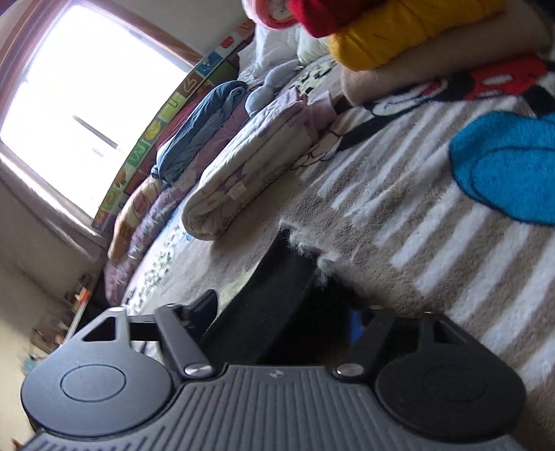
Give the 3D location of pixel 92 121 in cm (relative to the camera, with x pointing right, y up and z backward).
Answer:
(-117.3, 71.5, -122.4)

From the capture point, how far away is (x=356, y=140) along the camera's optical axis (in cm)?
21.2

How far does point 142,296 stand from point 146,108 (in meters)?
1.23

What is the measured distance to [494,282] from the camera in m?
0.07

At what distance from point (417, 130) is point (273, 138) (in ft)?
0.48

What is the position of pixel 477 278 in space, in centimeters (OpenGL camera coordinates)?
(8.2, -1.8, -8.2)

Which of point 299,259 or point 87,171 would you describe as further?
point 87,171

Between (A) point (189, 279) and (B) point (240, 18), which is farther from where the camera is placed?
(B) point (240, 18)

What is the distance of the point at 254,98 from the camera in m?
0.75

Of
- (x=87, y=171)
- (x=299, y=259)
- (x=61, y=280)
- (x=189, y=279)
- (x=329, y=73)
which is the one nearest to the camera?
(x=299, y=259)

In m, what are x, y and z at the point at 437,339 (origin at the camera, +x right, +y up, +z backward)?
(0.054, -0.036, -0.070)

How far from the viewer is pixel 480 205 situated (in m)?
0.10

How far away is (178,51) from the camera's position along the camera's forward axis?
1125mm

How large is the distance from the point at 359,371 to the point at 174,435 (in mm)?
45

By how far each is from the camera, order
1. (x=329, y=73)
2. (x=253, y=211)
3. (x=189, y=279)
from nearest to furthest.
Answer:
1. (x=253, y=211)
2. (x=189, y=279)
3. (x=329, y=73)

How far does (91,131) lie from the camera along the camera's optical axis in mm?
1236

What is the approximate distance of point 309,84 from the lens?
487 mm

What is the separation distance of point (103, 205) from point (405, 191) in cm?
168.2

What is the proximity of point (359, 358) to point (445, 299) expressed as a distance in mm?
57

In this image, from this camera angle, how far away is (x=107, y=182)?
1.40 m

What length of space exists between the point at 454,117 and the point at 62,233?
1.86m

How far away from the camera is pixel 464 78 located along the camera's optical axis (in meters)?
0.14
